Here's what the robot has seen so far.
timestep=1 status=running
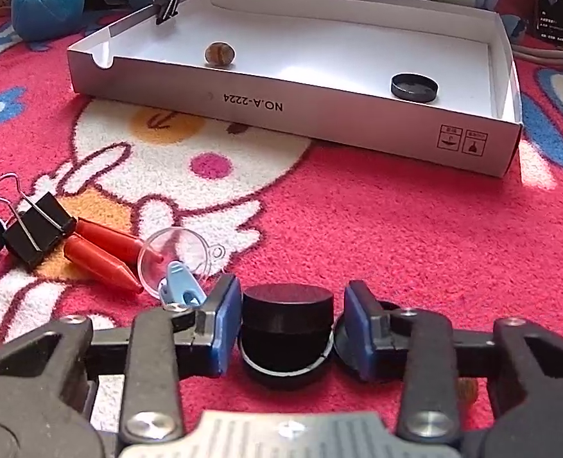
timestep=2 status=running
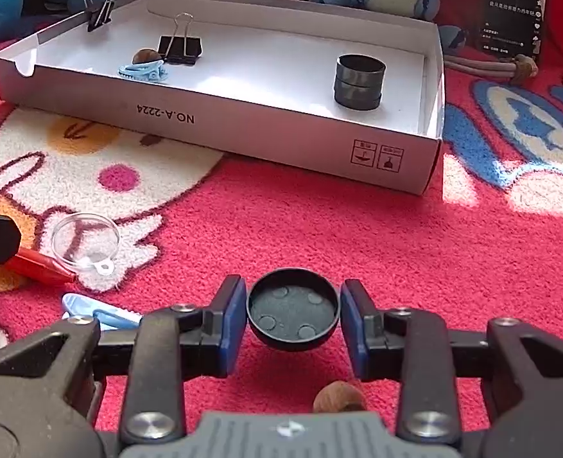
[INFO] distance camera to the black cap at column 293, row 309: 0.158 meters.
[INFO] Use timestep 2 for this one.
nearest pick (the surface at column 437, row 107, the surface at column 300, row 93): The surface at column 437, row 107.
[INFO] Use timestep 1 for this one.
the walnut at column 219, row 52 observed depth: 0.332 meters.
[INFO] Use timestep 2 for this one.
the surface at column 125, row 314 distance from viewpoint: 0.171 meters.
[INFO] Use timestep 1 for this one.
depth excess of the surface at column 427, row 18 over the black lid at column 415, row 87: 0.090 meters.
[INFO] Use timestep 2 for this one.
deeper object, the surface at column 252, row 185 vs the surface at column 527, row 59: The surface at column 527, row 59.
